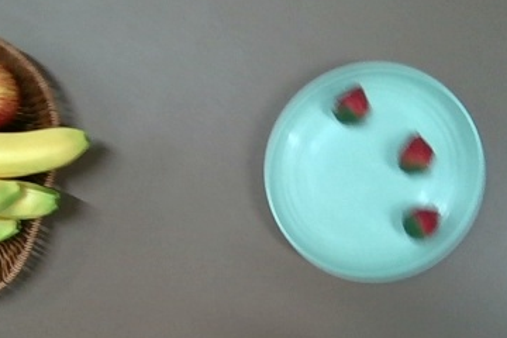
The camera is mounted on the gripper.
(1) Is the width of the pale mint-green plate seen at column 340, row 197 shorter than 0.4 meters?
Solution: yes
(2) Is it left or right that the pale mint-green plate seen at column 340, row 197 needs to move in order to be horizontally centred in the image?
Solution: left
